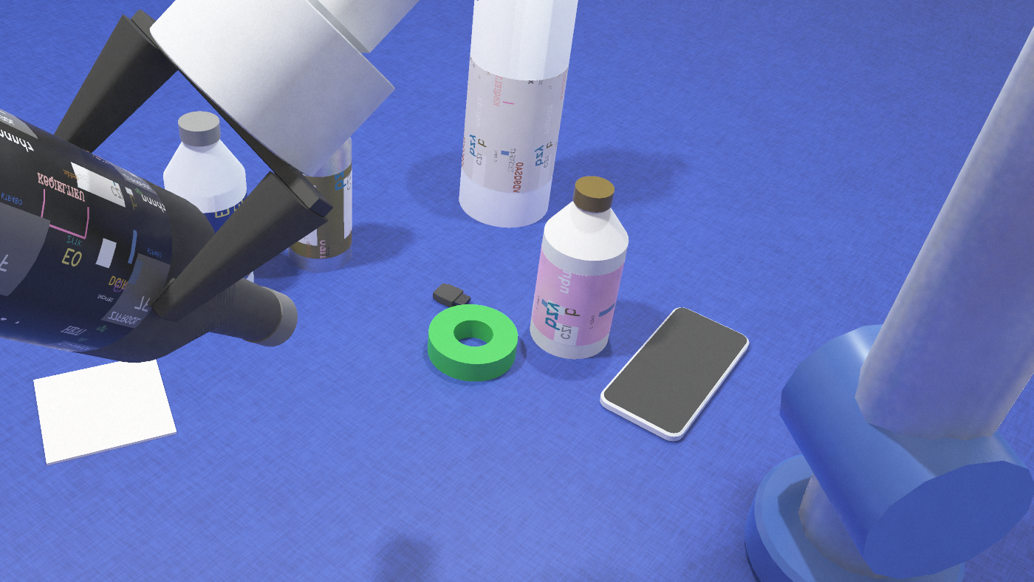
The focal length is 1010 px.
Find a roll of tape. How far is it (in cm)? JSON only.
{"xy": [468, 357], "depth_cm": 79.0}
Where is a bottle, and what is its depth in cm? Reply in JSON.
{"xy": [107, 257], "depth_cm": 36.1}
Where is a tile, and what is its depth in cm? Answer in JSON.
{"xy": [102, 409], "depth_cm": 73.3}
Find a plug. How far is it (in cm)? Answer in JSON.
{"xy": [450, 295], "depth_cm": 86.3}
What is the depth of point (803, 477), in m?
0.71
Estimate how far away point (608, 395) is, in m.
0.79
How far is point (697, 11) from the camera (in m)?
1.41
